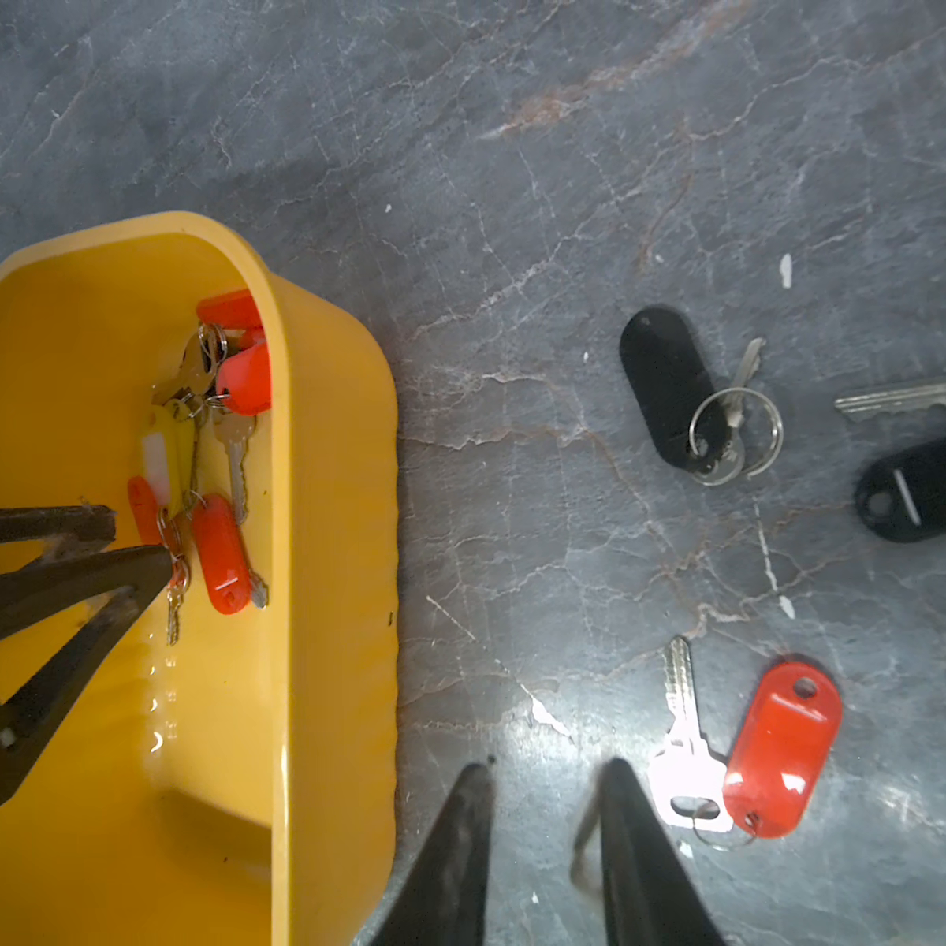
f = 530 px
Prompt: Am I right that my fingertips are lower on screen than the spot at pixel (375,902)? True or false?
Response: False.

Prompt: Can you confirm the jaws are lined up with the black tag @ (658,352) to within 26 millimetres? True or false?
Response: False

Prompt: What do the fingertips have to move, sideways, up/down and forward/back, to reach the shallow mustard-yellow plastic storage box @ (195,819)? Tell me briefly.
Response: Looks like 160 millimetres left, 152 millimetres down and 86 millimetres forward.

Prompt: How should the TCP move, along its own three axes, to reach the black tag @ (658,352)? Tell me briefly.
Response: You'd move 33 millimetres right, 45 millimetres up and 98 millimetres forward.

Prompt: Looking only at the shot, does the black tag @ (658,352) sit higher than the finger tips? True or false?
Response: True.

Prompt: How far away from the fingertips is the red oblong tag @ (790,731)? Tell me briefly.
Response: Around 90 millimetres to the red oblong tag @ (790,731).

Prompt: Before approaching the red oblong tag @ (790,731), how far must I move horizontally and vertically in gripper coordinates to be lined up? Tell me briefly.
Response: Go 68 millimetres right and 41 millimetres down.

